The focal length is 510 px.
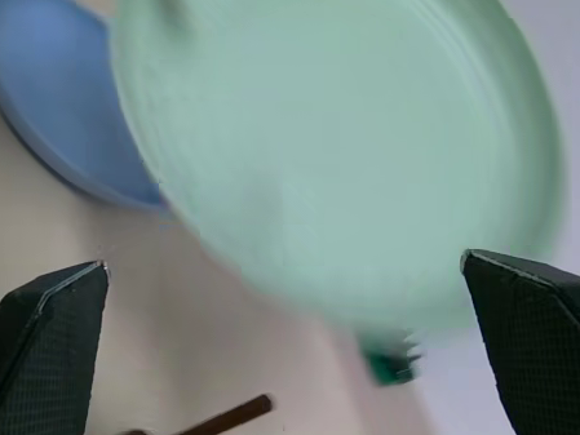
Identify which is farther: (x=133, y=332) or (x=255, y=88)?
(x=133, y=332)

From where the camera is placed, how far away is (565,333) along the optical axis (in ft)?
0.247

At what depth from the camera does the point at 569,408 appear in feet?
0.243

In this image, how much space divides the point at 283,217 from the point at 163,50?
0.074 meters

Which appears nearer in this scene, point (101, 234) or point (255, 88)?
point (255, 88)

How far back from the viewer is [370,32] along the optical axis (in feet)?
0.780

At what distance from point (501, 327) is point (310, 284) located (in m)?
0.093

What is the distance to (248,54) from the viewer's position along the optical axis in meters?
0.206

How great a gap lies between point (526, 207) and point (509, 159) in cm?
2.4

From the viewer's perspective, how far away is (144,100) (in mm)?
172

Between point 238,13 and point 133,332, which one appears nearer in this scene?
point 238,13

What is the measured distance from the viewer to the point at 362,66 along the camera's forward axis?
23.2 cm

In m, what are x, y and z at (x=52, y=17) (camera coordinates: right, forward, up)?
(-0.174, 0.365, 0.148)

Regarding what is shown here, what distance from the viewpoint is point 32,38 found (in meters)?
0.337

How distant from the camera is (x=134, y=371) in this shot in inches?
10.62

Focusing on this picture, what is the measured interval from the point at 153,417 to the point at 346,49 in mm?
207

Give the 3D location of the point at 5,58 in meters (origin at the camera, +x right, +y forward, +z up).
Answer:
(-0.175, 0.301, 0.098)

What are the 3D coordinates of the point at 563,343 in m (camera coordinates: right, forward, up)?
(0.039, 0.075, -0.018)

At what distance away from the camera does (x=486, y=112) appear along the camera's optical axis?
0.250 metres

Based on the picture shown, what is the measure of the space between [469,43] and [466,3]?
0.71 inches

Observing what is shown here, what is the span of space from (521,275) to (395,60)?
0.568ft
